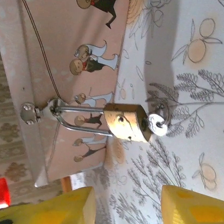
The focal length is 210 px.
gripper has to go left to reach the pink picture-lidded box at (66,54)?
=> yep
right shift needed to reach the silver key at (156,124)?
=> yep
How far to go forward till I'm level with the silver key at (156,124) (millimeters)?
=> 53
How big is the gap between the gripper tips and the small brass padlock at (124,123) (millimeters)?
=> 52
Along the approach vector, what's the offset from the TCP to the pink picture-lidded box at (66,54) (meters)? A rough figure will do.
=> 0.08
